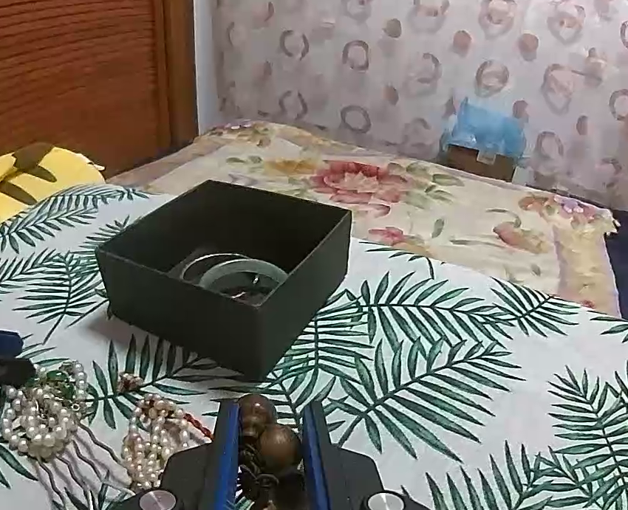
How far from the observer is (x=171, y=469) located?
0.087 m

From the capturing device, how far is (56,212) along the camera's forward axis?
1.470ft

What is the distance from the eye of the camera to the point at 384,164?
1382 mm

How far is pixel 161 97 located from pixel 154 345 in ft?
4.231

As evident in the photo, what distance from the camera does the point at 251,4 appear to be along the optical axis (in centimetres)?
204.0

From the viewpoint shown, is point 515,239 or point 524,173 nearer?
point 515,239

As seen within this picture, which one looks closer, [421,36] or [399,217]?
[399,217]

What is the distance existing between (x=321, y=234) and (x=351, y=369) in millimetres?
109

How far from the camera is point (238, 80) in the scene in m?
2.270

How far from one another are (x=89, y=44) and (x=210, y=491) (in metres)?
1.259

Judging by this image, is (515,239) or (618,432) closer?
(618,432)

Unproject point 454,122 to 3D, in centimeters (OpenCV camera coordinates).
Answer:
(65.7, -62.4, 200.3)

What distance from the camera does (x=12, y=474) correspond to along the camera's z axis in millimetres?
181

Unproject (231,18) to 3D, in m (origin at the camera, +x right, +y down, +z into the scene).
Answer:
(-0.394, -1.238, 2.106)

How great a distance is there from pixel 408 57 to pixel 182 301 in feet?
6.560

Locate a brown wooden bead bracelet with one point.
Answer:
(273,470)

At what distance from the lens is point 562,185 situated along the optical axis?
1.877 m

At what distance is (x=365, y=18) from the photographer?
1.910 metres
